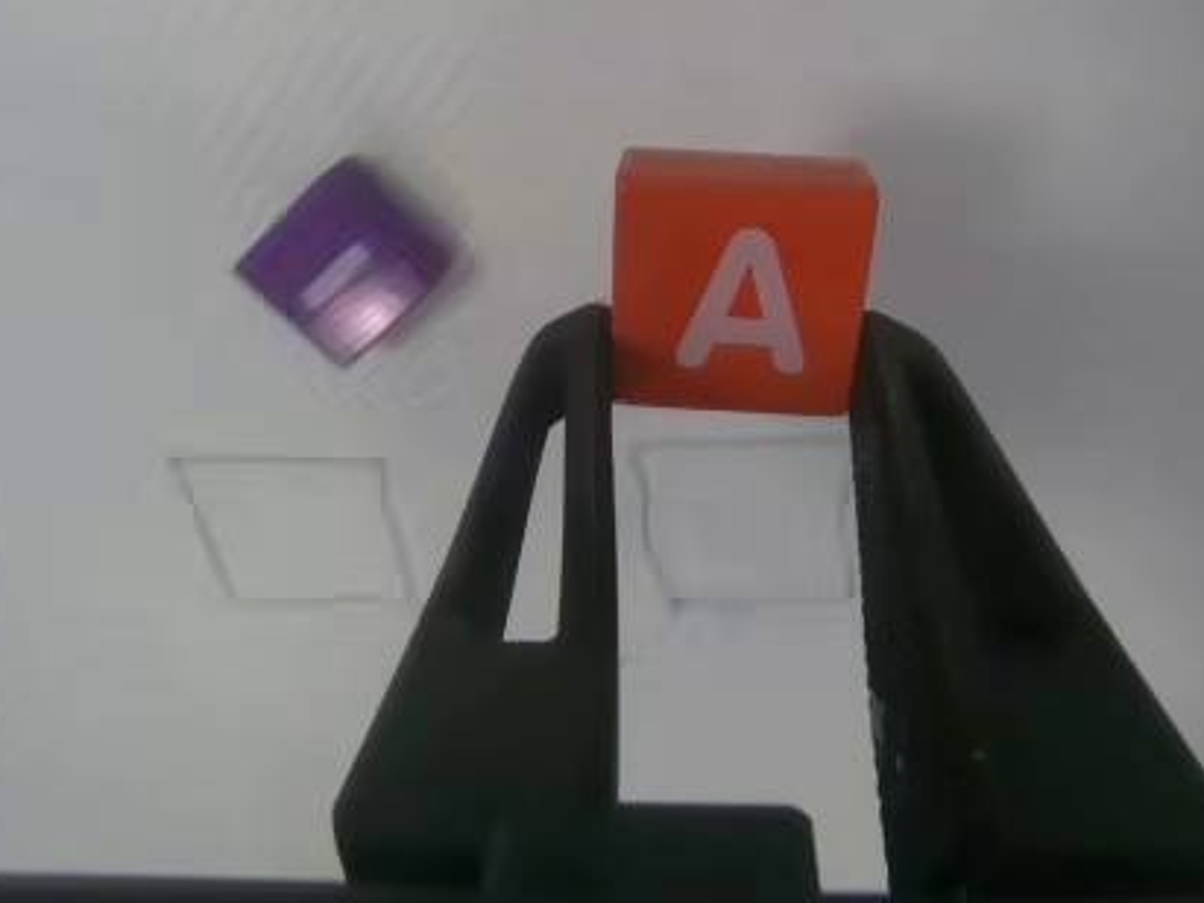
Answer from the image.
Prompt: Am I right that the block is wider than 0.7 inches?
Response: Yes

